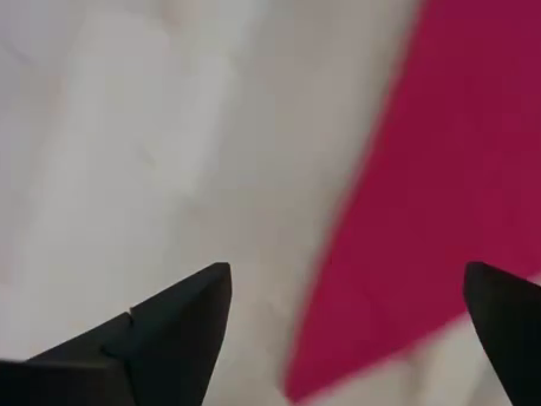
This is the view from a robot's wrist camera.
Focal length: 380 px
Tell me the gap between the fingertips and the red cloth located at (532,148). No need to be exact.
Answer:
around 0.22 metres
